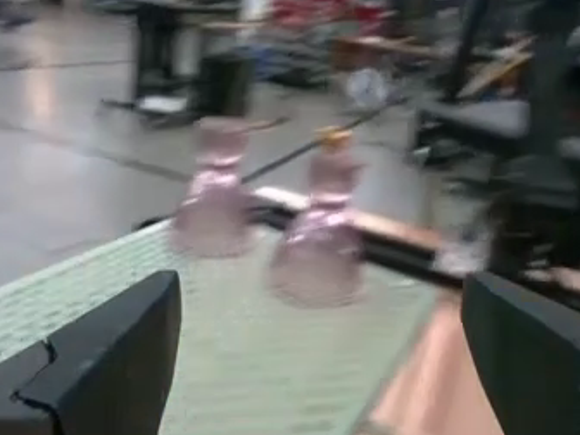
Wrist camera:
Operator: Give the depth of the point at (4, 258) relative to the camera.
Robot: 7.3 feet
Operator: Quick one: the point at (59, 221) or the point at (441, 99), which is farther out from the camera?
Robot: the point at (59, 221)
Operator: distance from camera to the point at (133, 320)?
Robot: 0.3 feet
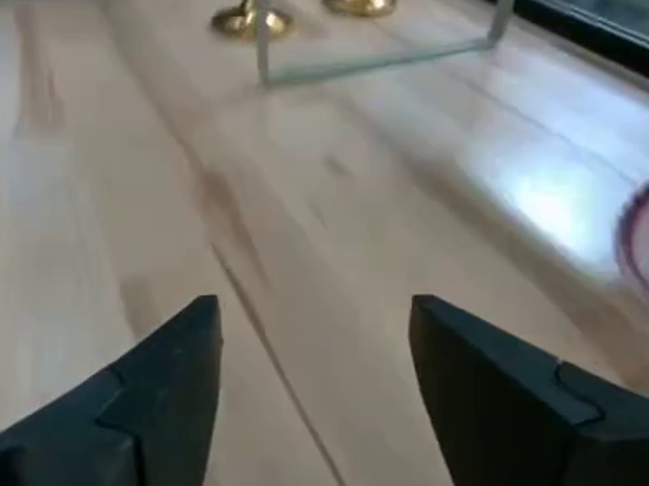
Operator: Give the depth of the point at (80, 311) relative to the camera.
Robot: 0.7 feet
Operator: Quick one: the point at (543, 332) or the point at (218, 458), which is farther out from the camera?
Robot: the point at (543, 332)
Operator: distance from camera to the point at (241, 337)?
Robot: 0.7 feet
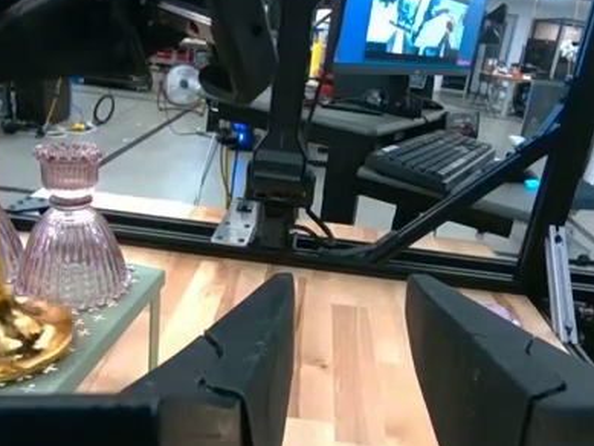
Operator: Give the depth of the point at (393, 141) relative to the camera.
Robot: 3.4 feet
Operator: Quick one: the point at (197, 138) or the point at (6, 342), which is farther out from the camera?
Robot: the point at (197, 138)
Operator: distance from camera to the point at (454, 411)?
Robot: 0.3 feet
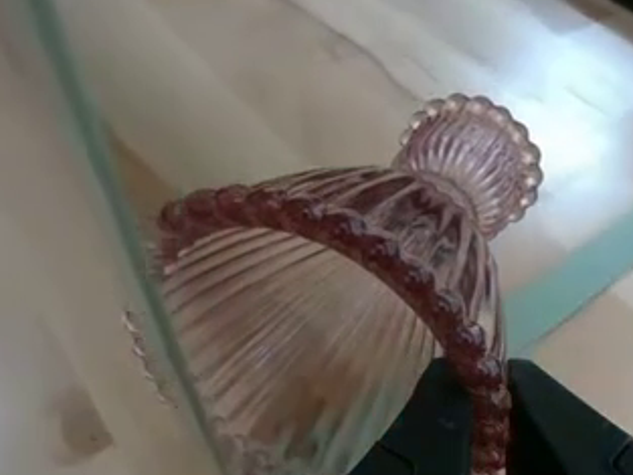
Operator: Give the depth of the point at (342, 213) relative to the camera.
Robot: 0.3 feet
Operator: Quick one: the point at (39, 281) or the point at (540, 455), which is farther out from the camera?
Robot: the point at (39, 281)
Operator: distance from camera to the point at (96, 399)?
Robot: 0.5 feet
